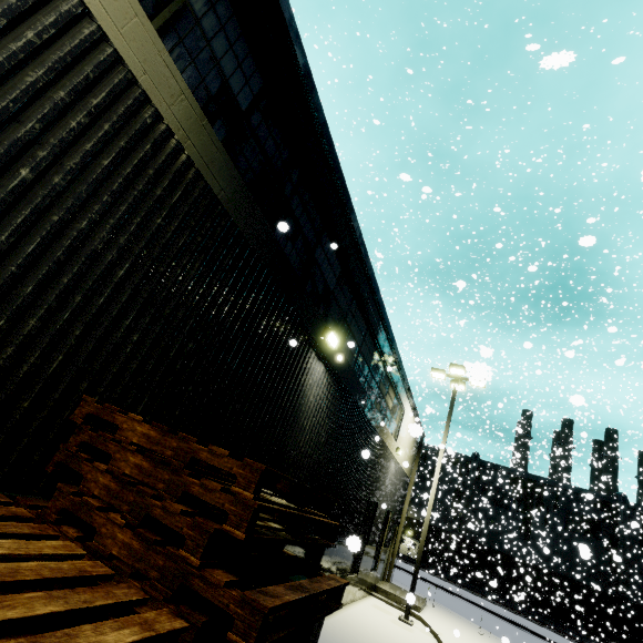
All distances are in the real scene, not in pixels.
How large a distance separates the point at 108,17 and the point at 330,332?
539cm

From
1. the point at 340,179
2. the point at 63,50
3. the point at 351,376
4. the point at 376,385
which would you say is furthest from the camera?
the point at 376,385

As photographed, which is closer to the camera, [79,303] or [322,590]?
[322,590]

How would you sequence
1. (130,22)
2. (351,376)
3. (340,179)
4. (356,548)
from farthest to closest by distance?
(351,376) > (340,179) > (130,22) > (356,548)

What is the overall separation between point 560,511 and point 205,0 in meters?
60.3

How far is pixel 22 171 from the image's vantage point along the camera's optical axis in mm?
2602

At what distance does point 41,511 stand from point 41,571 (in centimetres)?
107

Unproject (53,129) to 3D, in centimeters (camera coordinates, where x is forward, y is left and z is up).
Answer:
(275, 204, 146)

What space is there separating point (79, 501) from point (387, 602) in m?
16.3

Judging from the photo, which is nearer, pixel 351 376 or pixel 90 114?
pixel 90 114

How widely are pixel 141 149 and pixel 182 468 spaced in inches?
114

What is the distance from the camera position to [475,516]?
48.5m

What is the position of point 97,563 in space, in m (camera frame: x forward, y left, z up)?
(2.11, 1.37, -1.48)

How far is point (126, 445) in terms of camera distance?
2.75m

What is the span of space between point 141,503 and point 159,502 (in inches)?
5.8

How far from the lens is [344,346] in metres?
8.77

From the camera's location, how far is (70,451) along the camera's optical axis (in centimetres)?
302

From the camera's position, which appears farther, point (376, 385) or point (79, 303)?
point (376, 385)

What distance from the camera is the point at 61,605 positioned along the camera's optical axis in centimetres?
154

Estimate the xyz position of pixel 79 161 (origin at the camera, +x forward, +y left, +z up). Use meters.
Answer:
(2.92, 1.97, 1.29)

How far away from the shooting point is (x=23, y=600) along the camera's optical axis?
1469 millimetres

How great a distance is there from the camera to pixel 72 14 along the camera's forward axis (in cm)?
277

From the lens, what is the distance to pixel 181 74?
3832 millimetres
